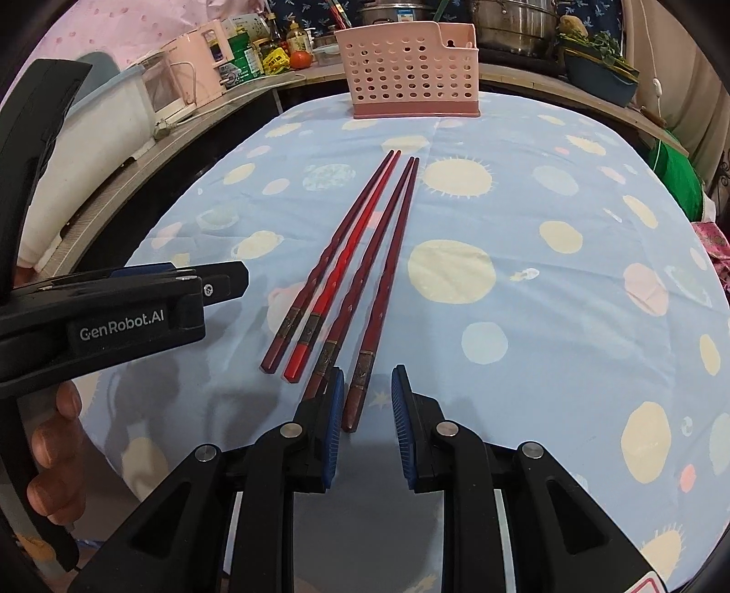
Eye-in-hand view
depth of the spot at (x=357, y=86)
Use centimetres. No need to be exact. 31
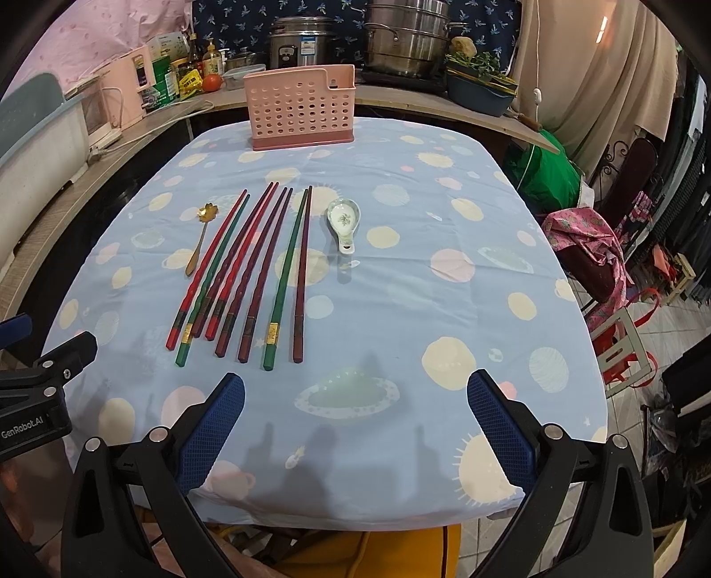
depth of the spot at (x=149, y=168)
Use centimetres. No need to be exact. 53
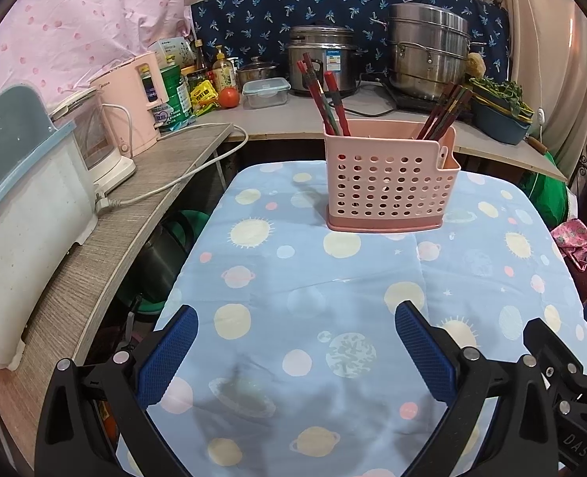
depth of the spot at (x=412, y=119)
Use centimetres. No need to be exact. 57
